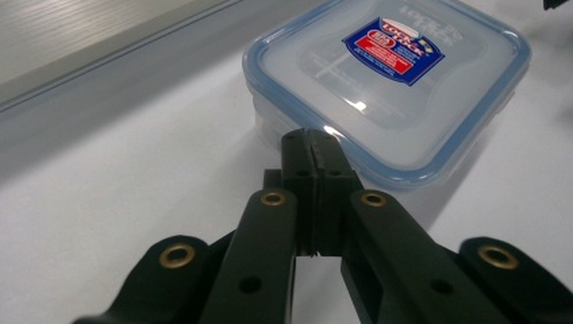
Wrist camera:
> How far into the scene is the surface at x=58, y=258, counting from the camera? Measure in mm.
120 millimeters
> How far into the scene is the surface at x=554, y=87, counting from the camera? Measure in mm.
205 millimeters
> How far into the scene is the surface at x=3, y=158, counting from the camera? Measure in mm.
141 millimeters
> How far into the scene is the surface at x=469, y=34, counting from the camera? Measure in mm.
140 millimeters
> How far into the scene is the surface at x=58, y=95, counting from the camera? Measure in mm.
164 millimeters
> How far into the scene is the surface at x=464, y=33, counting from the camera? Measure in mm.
140 millimeters
